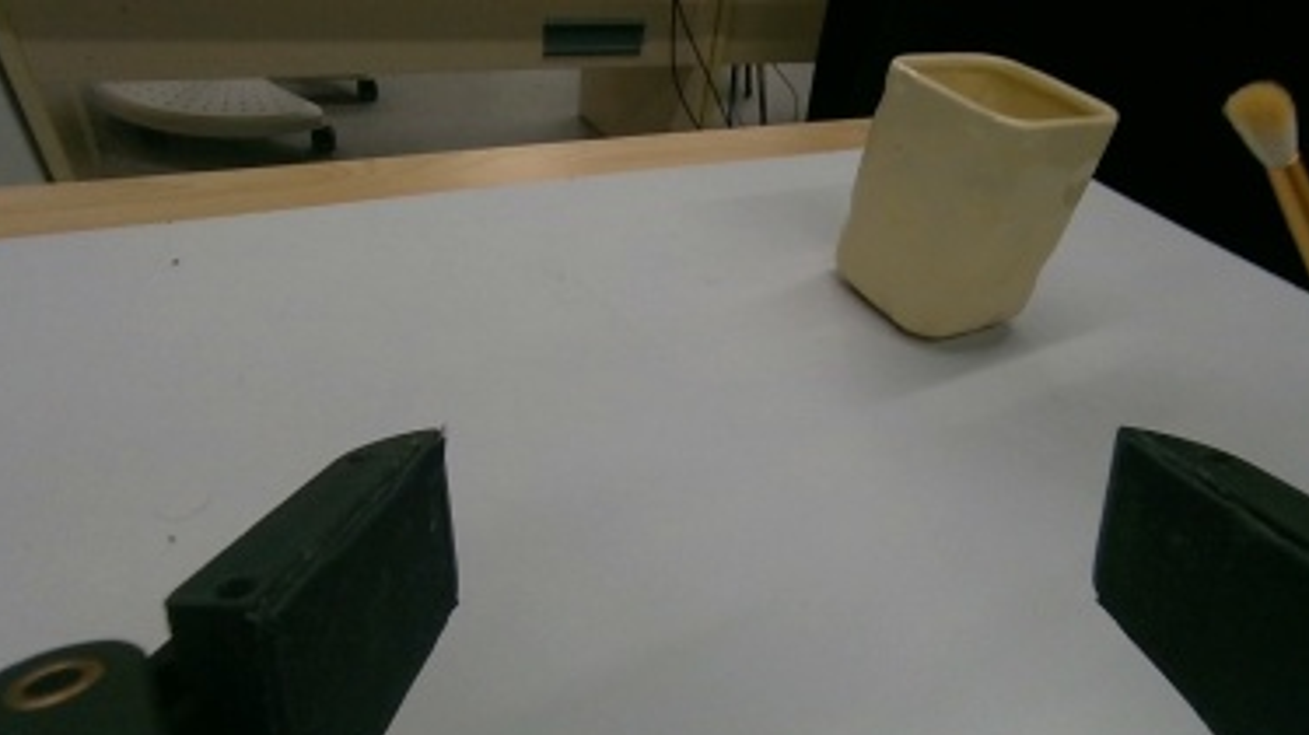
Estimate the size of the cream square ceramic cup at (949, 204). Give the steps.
Physical size ≈ 13.5 cm
Edge pixels: (893, 317), (1020, 63)
Apparent size = √((1020 - 893)² + (317 - 63)²) = 284 px
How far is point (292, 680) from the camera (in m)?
0.062
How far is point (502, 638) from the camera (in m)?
0.214
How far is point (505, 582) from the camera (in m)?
0.229
